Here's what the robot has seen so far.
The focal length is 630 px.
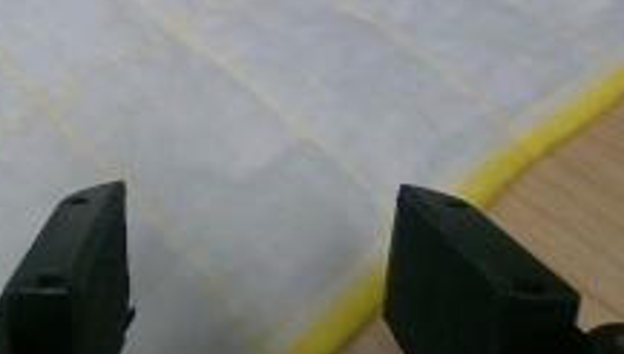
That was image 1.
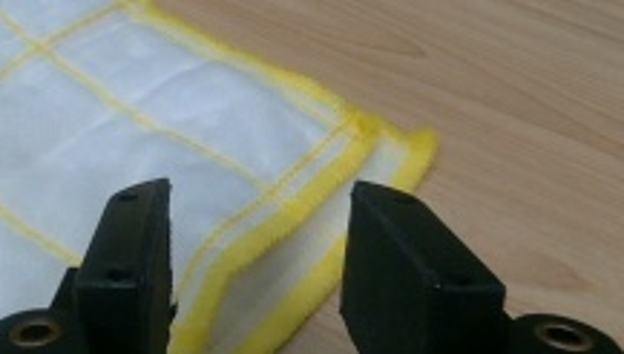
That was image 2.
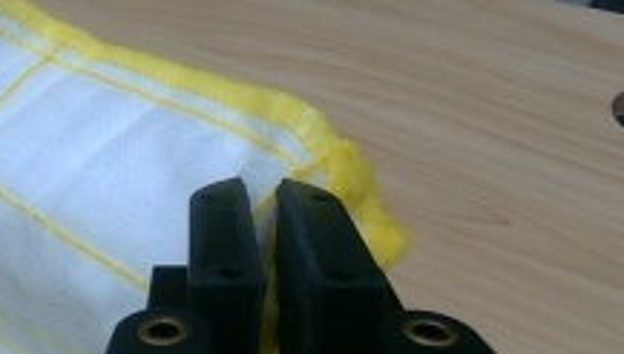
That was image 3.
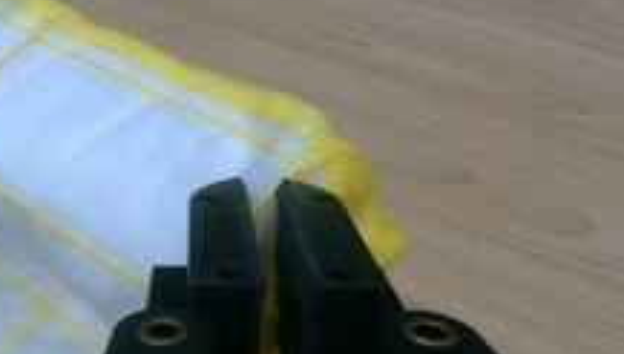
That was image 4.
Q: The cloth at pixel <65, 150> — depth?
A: Depth: 11.1 centimetres.
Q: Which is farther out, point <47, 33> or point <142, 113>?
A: Point <47, 33> is more distant.
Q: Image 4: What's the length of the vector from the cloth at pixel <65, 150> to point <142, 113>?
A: The distance is about 1.6 centimetres.
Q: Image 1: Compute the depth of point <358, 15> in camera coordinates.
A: About 19.5 centimetres from the camera.
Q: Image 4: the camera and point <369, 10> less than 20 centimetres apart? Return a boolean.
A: False
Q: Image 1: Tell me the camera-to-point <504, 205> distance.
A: It's about 16.4 centimetres away.
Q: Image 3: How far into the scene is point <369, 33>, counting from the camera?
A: About 37.0 centimetres.
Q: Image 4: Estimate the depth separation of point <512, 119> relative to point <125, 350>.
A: Roughly 20.8 centimetres farther from the camera.
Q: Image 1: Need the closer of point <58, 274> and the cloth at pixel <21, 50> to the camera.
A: Point <58, 274> is the nearer one.
